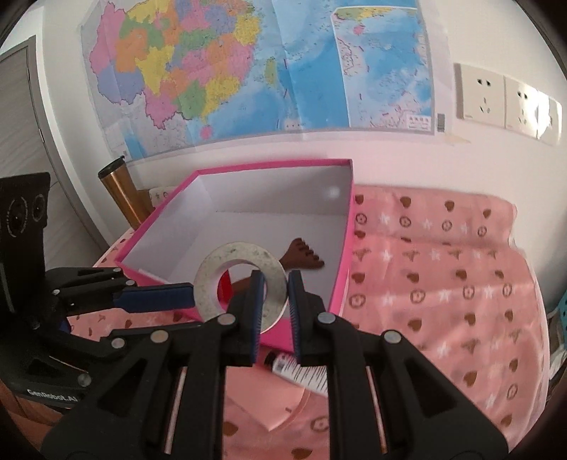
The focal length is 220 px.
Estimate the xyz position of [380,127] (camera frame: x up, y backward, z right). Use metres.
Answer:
(0.138, -0.269, 0.152)

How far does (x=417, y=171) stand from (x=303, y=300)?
304mm

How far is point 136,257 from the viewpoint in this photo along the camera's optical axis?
277 millimetres

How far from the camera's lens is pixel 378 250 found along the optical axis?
289mm

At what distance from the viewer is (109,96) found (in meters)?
0.430

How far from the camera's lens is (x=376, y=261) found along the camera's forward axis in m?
0.278

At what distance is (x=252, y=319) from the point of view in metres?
0.080

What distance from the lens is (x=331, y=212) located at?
1.183 feet

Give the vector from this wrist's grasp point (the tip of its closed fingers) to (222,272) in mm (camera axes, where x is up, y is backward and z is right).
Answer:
(5, -3, -34)

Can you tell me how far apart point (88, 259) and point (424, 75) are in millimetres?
1741

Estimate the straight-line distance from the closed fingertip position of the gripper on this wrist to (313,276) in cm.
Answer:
16.3

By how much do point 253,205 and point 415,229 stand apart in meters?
0.293

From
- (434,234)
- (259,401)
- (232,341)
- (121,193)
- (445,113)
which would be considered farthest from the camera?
(121,193)

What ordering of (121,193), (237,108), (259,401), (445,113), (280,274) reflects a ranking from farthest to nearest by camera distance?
(121,193) > (237,108) > (445,113) > (259,401) > (280,274)

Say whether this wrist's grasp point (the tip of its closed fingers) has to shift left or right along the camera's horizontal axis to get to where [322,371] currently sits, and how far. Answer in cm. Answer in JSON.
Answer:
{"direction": "right", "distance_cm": 4.6}

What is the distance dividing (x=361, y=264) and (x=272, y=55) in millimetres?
333

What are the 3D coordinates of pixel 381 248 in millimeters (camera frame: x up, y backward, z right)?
(-37, -290, 156)

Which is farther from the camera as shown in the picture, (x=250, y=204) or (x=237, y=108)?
(x=250, y=204)

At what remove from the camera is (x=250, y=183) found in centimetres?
37.6

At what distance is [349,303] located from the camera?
24.2 centimetres

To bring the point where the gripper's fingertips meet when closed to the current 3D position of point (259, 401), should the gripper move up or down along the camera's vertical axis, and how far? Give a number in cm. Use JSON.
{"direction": "down", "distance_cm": 13.9}

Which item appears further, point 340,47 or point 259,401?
point 340,47

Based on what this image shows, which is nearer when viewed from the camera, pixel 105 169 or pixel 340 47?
pixel 340 47

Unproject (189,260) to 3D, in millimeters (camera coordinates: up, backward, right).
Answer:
(-68, -364, -151)

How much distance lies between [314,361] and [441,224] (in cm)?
33.5

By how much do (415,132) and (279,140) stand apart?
8.72 inches

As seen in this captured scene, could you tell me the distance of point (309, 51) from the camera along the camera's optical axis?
0.234 m
